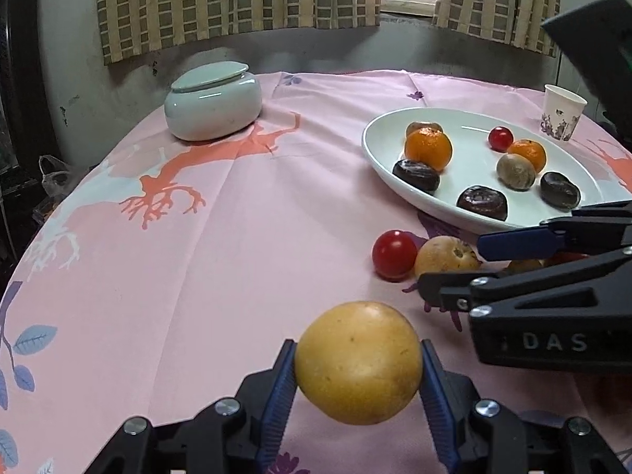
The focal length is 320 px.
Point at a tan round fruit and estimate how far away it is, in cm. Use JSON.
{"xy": [357, 358], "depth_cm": 9.7}
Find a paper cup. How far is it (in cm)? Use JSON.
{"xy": [563, 106], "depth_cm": 35.4}
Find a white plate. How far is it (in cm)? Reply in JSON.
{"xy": [473, 163], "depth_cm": 32.1}
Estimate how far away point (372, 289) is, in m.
0.205
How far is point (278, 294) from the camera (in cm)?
19.8
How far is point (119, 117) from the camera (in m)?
0.854
